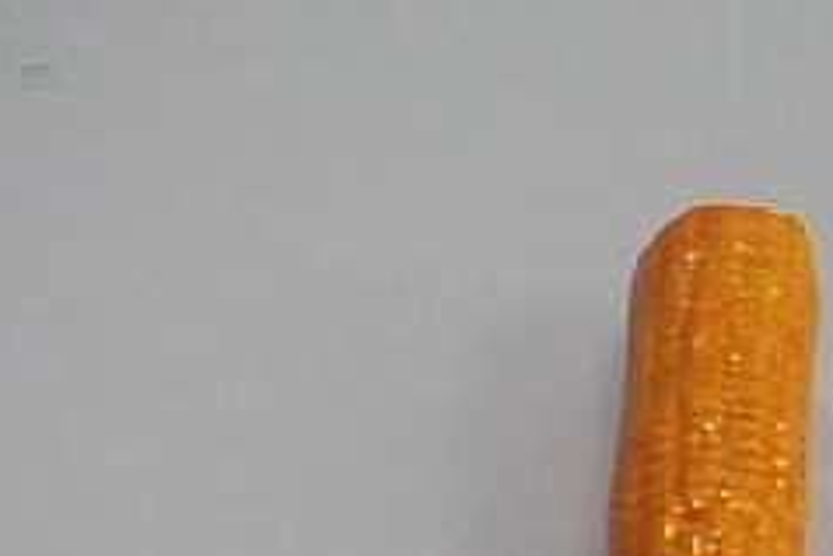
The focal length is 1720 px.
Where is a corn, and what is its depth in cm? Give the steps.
Location: (719, 428)
Endpoints: (621, 435), (810, 446)
Size in the image = sqrt((810 - 621)**2 + (446 - 435)**2) = 189 px
Actual size ~ 3.8 cm
Distance = focal length * actual size / size in the image = 1720 * 3.8 / 189 = 34.6 cm
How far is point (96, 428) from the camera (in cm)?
39.5
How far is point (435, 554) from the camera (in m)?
0.364
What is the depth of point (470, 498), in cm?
38.0
